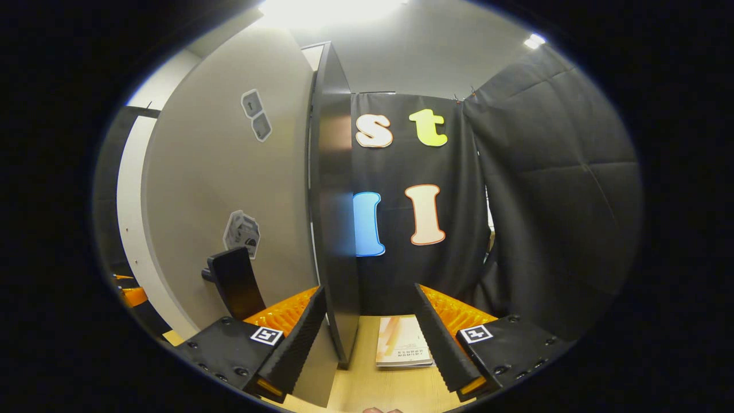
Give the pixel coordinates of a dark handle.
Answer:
(232, 280)

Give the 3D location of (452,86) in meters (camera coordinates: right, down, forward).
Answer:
(0.570, -0.962, 0.875)

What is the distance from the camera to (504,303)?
54.3cm

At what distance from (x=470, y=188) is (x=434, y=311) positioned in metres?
0.88

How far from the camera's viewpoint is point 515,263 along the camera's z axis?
21.45 inches

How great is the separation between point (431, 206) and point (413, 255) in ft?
0.90

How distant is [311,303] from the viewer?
4.45 inches

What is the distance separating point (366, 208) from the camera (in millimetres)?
739

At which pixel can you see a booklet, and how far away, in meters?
[402,341], 0.450 meters

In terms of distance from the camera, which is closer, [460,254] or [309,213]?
[309,213]

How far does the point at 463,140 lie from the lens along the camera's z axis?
2.732 feet

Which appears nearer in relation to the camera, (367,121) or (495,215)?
(495,215)

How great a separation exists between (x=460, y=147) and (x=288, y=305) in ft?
3.38

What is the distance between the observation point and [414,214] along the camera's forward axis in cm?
82.3

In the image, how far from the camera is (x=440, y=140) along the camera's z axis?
2.803 ft

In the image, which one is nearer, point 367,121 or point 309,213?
point 309,213

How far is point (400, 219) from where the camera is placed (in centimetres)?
81.5

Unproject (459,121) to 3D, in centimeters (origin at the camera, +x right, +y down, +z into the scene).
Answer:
(52.2, -58.5, 84.8)

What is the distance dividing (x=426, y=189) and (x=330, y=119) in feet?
2.07
